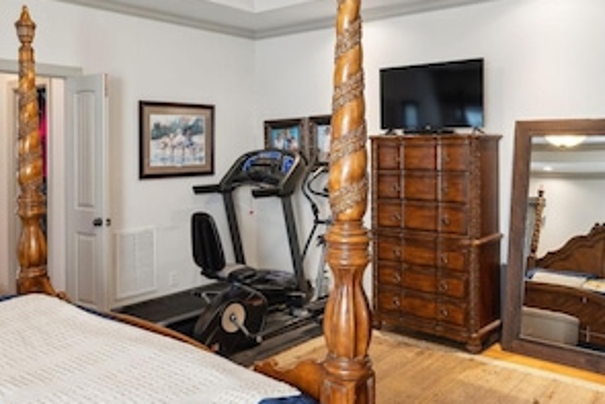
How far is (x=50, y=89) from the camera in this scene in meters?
4.91

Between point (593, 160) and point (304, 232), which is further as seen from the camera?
point (304, 232)

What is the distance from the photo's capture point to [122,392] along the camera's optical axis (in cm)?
170

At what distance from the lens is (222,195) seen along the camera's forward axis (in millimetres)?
5503

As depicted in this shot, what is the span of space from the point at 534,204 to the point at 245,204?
2735 mm

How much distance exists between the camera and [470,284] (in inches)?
161

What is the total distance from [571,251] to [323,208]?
2.14 metres

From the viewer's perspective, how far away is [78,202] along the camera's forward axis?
15.1ft

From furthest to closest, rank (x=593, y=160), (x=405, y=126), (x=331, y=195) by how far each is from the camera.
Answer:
1. (x=405, y=126)
2. (x=593, y=160)
3. (x=331, y=195)

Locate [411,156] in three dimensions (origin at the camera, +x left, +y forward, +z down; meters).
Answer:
(-0.82, 4.31, -0.35)

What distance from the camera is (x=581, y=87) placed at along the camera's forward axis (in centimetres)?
396

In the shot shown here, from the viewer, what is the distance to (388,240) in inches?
177

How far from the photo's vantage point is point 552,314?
4063 mm

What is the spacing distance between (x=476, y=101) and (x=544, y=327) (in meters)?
1.67

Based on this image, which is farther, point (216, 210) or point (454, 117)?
point (216, 210)

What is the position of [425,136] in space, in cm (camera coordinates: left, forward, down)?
(-90, 421, -49)

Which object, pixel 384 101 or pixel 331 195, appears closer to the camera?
pixel 331 195

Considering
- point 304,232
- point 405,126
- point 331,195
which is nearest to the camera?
point 331,195

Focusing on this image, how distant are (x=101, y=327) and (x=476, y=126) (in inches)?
120

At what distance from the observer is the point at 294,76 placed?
216 inches

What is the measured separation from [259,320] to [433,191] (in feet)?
5.14

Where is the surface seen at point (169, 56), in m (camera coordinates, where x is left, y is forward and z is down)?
(1.15, 5.02, -1.28)

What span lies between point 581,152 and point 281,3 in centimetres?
258
